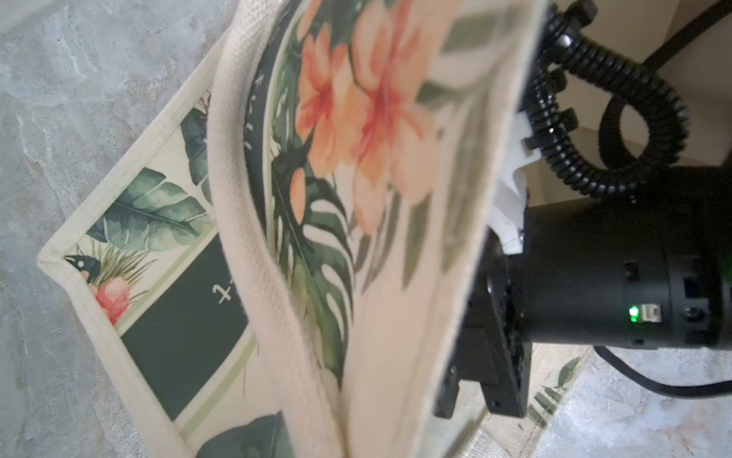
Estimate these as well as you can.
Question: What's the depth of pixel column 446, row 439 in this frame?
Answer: 26.4 cm

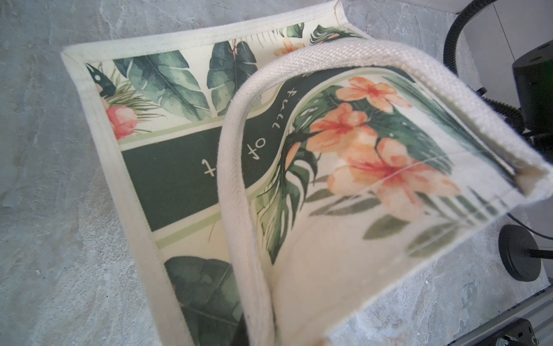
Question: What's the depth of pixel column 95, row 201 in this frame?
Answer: 22.5 cm

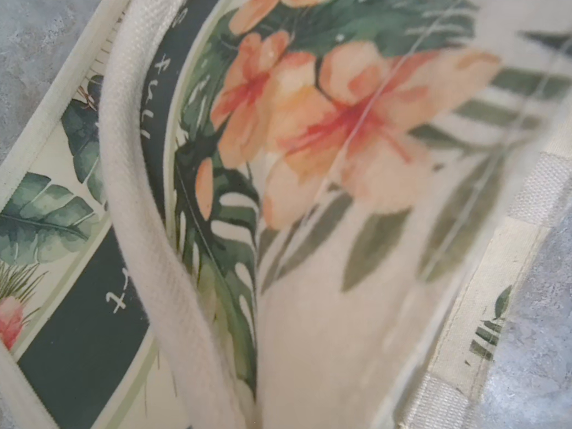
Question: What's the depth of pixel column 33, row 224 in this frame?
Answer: 25.0 cm

